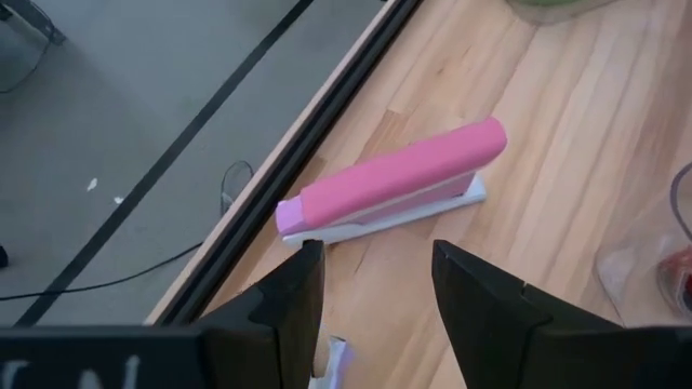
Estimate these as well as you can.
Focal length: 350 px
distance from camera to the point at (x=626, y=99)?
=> Roughly 310 mm from the viewpoint.
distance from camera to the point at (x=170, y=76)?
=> Roughly 1666 mm from the viewpoint.
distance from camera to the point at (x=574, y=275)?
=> Roughly 256 mm from the viewpoint.
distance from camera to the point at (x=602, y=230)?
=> Roughly 265 mm from the viewpoint.
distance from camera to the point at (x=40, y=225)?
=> Roughly 1418 mm from the viewpoint.
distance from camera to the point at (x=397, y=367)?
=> Roughly 247 mm from the viewpoint.
